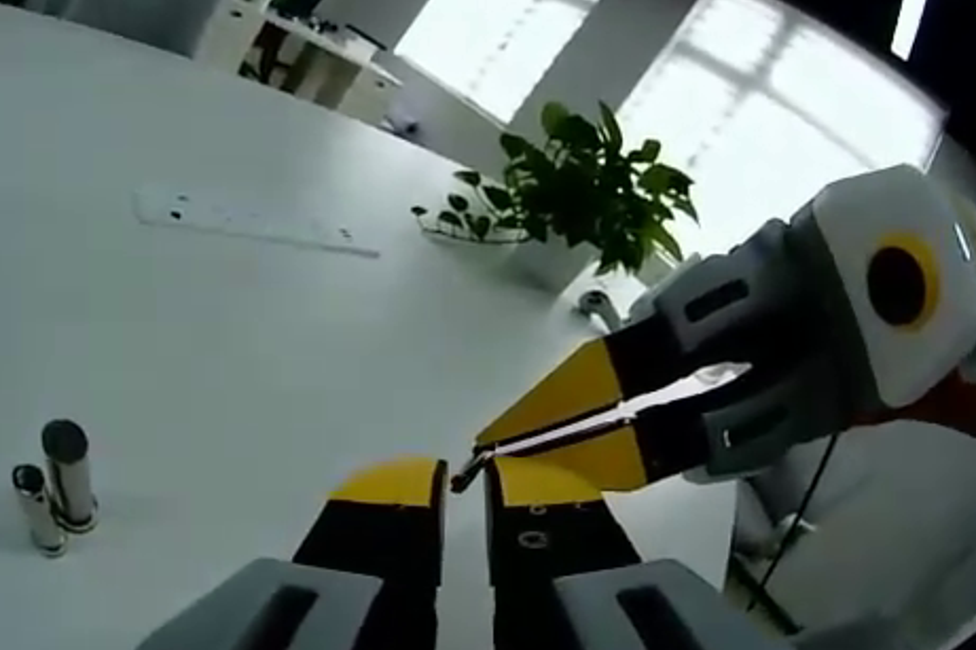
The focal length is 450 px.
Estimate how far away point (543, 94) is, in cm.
287.8
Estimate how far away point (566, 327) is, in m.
0.765
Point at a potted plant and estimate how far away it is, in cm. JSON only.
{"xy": [581, 200], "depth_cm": 76.5}
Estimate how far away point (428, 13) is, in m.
3.808
